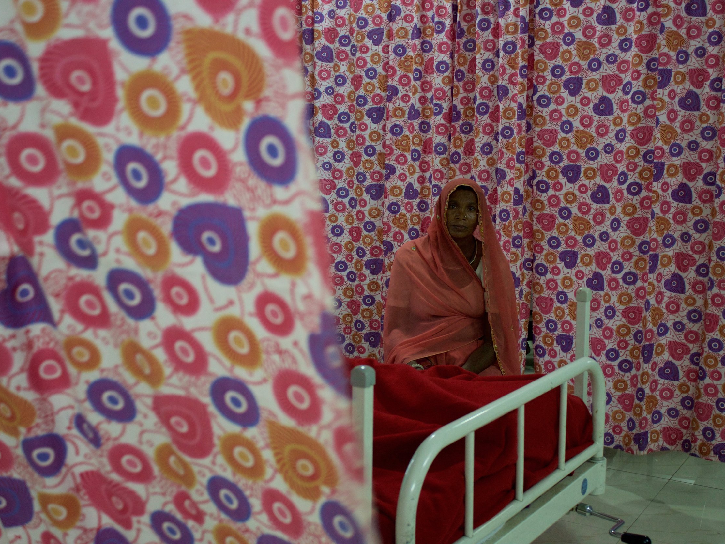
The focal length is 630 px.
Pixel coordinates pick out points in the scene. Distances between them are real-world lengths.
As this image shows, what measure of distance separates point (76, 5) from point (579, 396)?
1.88m

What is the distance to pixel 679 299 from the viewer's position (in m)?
2.80

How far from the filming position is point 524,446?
170 centimetres

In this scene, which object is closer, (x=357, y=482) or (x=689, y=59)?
(x=357, y=482)

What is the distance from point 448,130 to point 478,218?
2.65 ft

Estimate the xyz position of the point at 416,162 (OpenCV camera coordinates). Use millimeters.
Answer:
(294, -592, 3411)

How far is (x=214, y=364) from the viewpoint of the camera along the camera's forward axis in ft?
2.72

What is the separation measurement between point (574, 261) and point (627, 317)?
1.14 feet

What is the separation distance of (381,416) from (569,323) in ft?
5.40

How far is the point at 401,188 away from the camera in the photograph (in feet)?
11.4

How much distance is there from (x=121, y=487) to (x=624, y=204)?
2.55 meters

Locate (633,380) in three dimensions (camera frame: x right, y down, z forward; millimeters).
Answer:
(1251, 502, 2912)

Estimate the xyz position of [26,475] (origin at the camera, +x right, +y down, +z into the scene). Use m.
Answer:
(-0.50, 0.30, 0.95)

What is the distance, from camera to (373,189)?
359cm

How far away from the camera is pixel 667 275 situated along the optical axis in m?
2.81

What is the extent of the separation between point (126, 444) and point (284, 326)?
0.34 m

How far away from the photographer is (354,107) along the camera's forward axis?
3.59 m

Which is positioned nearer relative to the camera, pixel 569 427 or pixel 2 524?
pixel 2 524

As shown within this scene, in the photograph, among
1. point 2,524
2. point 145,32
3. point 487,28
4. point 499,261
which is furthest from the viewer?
point 487,28

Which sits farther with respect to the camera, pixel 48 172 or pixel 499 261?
pixel 499 261

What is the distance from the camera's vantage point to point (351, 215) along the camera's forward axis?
3646mm

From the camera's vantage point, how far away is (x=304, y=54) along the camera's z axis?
3.66 m

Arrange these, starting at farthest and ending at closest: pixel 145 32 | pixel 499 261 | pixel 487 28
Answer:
pixel 487 28 → pixel 499 261 → pixel 145 32
